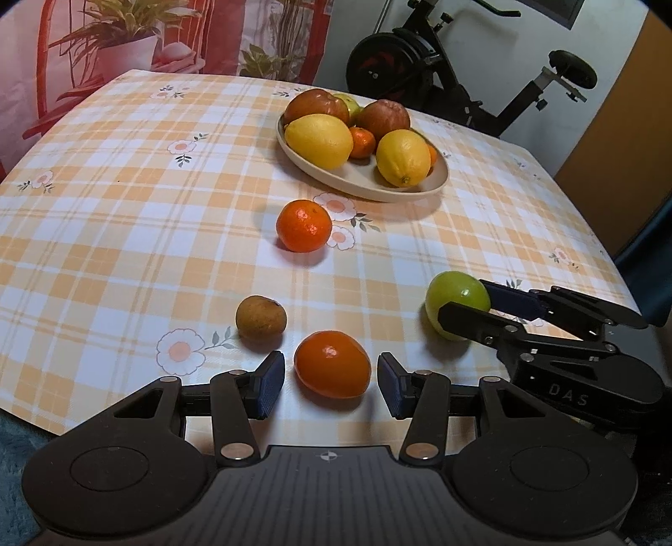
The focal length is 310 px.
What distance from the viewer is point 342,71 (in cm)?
139.8

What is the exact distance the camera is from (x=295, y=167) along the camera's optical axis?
0.297 m

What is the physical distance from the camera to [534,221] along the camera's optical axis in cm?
36.3

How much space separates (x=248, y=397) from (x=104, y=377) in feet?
0.382

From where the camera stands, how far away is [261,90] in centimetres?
41.2

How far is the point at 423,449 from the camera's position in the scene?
0.201 feet

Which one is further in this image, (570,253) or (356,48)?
(356,48)

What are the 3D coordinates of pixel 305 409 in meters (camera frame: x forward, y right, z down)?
(0.167, -0.013, 0.070)

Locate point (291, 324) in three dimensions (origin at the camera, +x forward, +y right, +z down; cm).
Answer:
(19.7, -2.4, 2.5)

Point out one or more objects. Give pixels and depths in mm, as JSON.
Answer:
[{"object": "exercise bike", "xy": [441, 62], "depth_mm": 1018}, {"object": "green apple", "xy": [456, 296], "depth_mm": 188}, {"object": "beige plate", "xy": [378, 191], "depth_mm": 257}, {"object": "small brown fruit", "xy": [260, 321], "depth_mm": 168}, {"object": "orange", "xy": [331, 364], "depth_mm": 152}]

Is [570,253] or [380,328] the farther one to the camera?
[570,253]

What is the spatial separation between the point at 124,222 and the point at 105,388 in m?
0.135

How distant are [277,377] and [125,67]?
683mm

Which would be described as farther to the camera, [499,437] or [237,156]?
[237,156]

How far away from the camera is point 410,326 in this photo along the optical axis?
0.217 meters

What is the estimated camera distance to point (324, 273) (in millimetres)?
227

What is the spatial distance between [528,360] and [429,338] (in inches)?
3.83

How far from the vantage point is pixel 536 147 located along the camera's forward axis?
1139 millimetres
